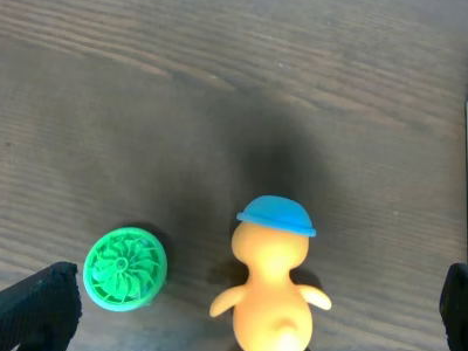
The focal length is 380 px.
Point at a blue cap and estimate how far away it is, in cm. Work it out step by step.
Pixel: (274, 212)
Opposite edges: (247, 205), (309, 220)
Size in the image = sqrt((309 - 247)^2 + (220 - 205)^2) = 64 px
Physical size ≈ 4.2 cm
Depth = focal length * physical size / size in the image = 380 * 4.2 / 64 = 24.9 cm
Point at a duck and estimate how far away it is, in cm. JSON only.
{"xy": [272, 317], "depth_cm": 21.9}
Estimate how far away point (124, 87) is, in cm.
32.7
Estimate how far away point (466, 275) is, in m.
0.089
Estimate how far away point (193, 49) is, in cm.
35.3
